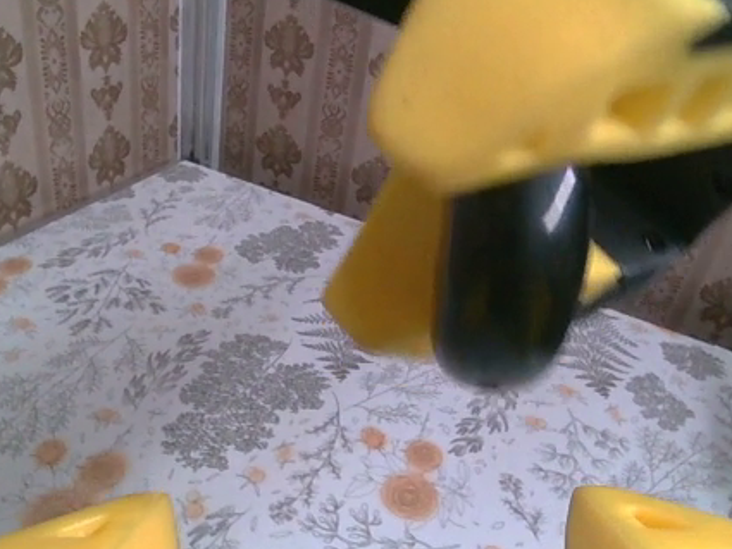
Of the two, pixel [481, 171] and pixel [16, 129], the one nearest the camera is pixel [481, 171].
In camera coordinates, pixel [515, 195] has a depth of 8.7 cm.
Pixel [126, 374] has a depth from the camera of 51.2 cm.
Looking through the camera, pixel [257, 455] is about 46.5 cm away.
